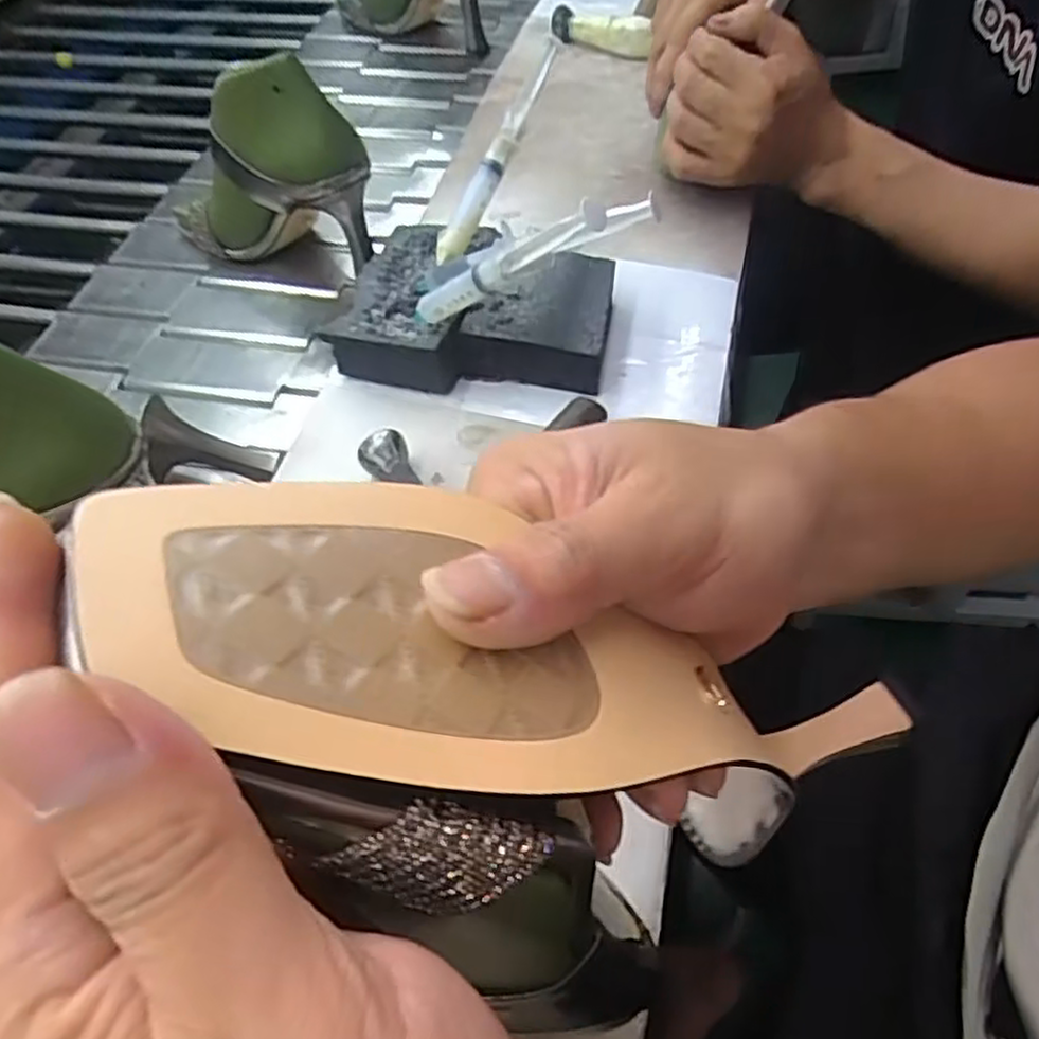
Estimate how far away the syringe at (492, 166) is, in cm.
49.8
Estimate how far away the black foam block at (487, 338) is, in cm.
50.5
